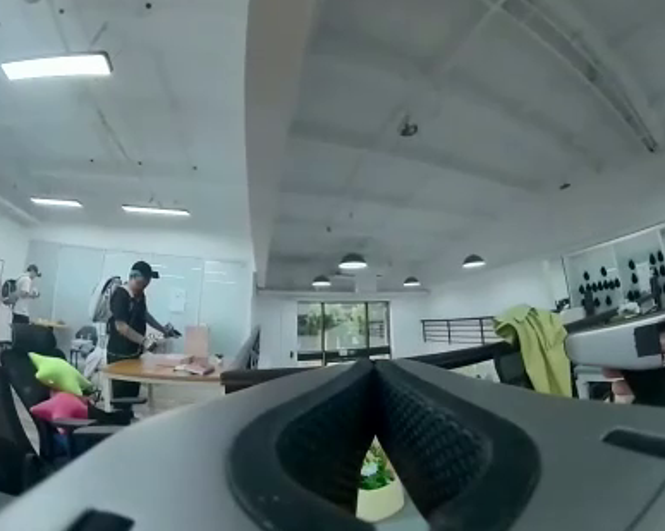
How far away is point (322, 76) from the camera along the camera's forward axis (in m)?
2.370

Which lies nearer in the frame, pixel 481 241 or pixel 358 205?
pixel 358 205

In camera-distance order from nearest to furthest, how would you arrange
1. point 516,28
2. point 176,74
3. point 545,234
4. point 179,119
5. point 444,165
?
1. point 516,28
2. point 176,74
3. point 179,119
4. point 444,165
5. point 545,234

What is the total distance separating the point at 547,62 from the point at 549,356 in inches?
115.24

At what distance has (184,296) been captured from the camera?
4.814 meters

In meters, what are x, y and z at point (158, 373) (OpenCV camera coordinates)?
(-1.259, 0.796, 1.690)

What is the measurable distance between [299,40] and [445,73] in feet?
7.328

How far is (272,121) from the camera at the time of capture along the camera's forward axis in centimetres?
123.1

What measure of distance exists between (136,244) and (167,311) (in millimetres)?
1522

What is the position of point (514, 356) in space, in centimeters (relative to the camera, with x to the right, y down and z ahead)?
(86.6, 46.8, 105.8)

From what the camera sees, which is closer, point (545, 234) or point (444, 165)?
point (444, 165)

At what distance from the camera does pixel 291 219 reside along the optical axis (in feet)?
18.791

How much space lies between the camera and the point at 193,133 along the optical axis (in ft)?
10.789

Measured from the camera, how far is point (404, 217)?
5.712 metres

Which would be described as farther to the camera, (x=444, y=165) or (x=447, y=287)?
(x=447, y=287)

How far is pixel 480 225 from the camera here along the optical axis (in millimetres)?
6124

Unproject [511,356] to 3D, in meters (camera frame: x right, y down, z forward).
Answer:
(0.847, 0.466, 1.062)

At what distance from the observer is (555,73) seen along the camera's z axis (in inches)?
68.93

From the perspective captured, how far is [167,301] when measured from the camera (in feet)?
15.281

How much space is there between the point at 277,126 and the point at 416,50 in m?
1.848

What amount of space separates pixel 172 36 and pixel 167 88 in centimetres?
76.2

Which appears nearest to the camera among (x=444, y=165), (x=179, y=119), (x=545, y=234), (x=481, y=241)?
(x=179, y=119)

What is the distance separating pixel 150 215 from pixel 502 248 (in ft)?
26.758
